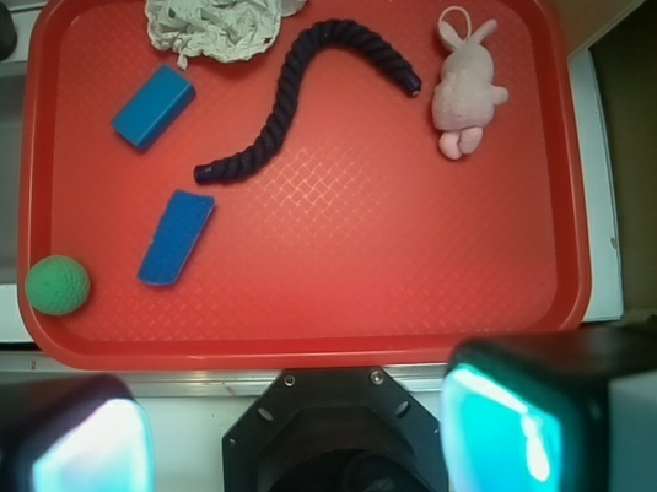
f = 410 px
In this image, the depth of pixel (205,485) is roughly 27.0 centimeters.
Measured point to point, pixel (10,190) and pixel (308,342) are 25.1 centimeters apart.
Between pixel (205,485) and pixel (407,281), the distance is 20.5 centimeters.
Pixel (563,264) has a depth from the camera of 30.6 centimeters.
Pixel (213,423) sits 27.5 centimeters from the camera.
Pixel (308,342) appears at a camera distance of 28.3 centimeters.
